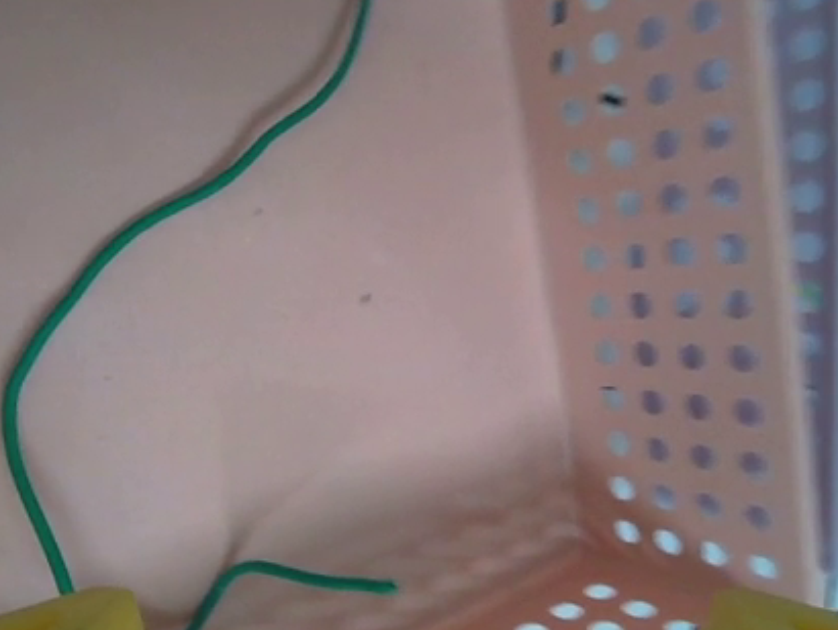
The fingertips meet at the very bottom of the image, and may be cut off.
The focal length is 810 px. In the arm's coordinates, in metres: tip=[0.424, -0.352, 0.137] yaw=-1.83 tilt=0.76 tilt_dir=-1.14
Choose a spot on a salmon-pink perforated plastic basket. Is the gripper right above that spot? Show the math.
Salmon-pink perforated plastic basket: at (661, 248)
Going straight down, the gripper lands at: (119, 476)
Gap right in the image ≈ 0.135 m
Gap up in the image ≈ 0.057 m
Image right, in the arm's axes = (cos(yaw), sin(yaw)) = (cos(-1.83), sin(-1.83)) = (-0.256, -0.967)
Image up, in the arm's axes = (-sin(yaw), cos(yaw)) = (0.967, -0.256)
Move = gap right * image right + gap up * image up = 0.135 * (-0.256, -0.967) + 0.057 * (0.967, -0.256) = (0.021, -0.145) m
New position = tip + move = (0.424, -0.352) + (0.021, -0.145) = (0.445, -0.497) m
Length of the move = sqrt(0.021^2 + (-0.145)^2) = 0.147 m
Lined up (within 0.02 m)? 0.147 >= 0.02, so no
